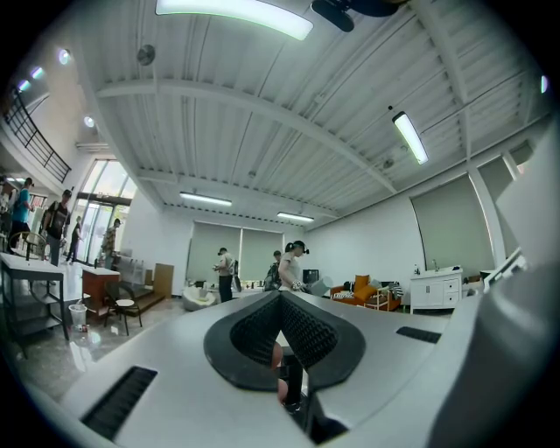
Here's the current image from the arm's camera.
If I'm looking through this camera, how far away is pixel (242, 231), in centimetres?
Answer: Its depth is about 480.2cm.
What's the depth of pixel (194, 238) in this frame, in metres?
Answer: Close to 3.998m.
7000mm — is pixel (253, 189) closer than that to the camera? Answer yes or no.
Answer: yes
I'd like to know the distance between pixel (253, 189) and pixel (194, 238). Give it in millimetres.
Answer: 2758mm
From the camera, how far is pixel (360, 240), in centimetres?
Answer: It's about 349.9cm away.
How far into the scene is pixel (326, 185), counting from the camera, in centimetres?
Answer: About 283.3cm from the camera.
